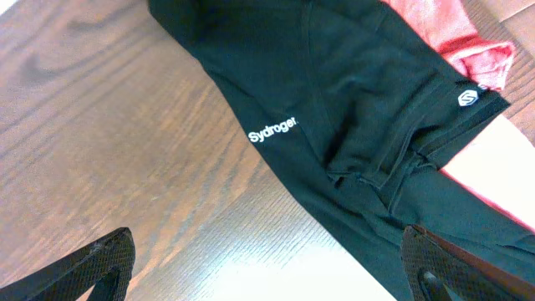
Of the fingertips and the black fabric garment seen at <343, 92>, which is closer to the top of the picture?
The black fabric garment seen at <343, 92> is closer to the top edge than the fingertips.
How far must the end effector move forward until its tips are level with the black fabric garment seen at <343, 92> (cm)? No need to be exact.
23cm.
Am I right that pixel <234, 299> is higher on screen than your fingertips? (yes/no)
No.
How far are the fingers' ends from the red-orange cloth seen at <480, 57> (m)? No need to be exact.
About 0.34m from the red-orange cloth seen at <480, 57>.
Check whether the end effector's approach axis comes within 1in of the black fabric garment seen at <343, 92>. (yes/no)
no
